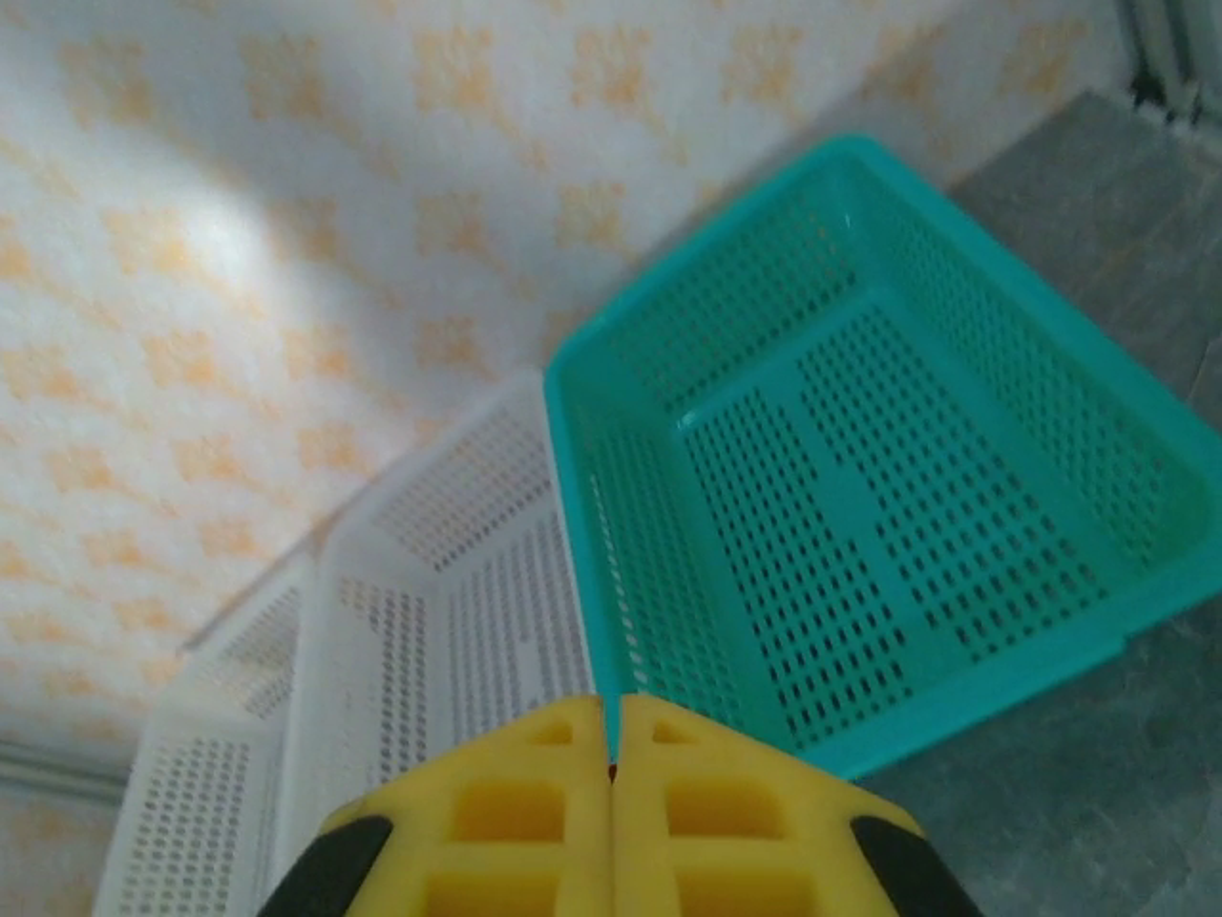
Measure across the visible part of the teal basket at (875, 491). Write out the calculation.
True span ≈ 26.2 cm
Edges: (590, 648), (1087, 323)
Apparent span = √((1087 − 590)² + (648 − 323)²) = 594 px
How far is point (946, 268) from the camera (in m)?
0.39
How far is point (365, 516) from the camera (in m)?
0.63
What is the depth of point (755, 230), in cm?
49.6
